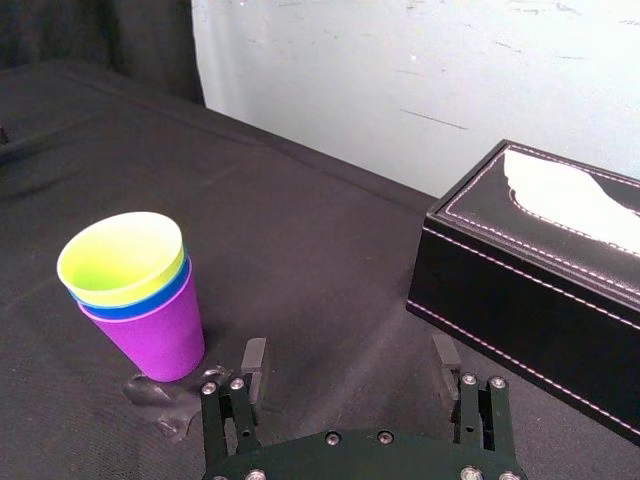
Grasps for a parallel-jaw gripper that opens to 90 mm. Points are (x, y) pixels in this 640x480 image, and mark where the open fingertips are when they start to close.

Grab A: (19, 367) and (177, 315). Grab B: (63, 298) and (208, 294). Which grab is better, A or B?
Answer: B

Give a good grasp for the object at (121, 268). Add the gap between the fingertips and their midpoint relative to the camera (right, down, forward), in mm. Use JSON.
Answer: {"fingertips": [[60, 320], [206, 255]], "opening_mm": 84, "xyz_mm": [-107, 23, 228]}

